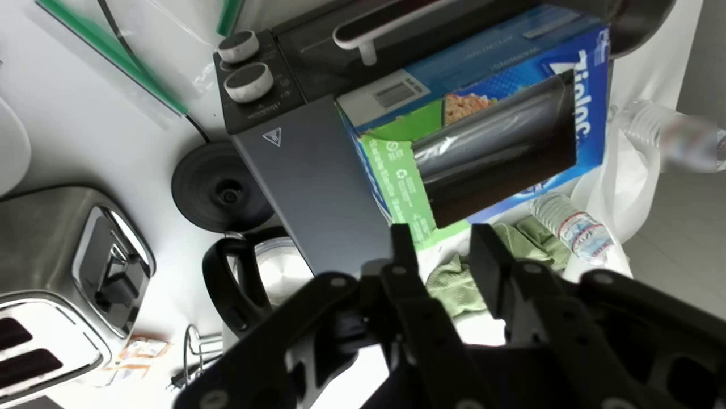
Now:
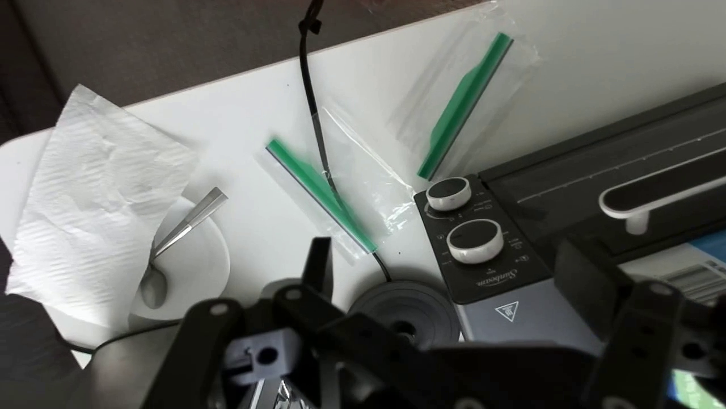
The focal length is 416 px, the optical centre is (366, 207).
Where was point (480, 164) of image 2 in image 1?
[276, 20]
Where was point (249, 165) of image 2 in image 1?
[20, 24]
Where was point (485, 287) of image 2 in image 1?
[253, 119]
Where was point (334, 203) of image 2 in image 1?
[131, 64]
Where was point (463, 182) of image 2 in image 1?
[249, 33]
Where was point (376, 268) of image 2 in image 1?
[194, 131]
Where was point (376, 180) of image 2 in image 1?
[174, 39]
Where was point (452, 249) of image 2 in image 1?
[228, 90]
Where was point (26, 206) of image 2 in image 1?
out of view
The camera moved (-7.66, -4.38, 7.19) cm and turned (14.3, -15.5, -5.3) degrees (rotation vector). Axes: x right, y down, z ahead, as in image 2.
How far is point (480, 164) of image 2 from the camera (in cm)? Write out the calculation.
In image 1: (276, 20)
Lens distortion: small
Corrected for the turn = (276, 20) rotated by (-14.3, 15.5, 5.3) degrees = (404, 135)
Shift in x = 404 - 480 = -76 px
Pixels from centre = 404 - 366 = 38 px
Depth = (focal length × move right - pixels from centre × move ahead) / shift = (416 × (-7.66) - 38 × 7.19) / (-76) = (-3186.56 - 273.22) / (-76) = -3459.78 / (-76) = 45.5 cm
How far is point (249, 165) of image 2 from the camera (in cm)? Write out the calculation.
In image 1: (20, 24)
Lens distortion: small
Corrected for the turn = (20, 24) rotated by (-14.3, 15.5, 5.3) degrees = (204, 136)
Shift in x = 204 - 249 = -45 px
Pixels from centre = 204 - 366 = -162 px
Depth = (focal length × move right - pixels from centre × move ahead) / shift = (416 × (-7.66) - (-162) × 7.19) / (-45) = (-3186.56 - (-1164.78)) / (-45) = -2021.78 / (-45) = 44.9 cm
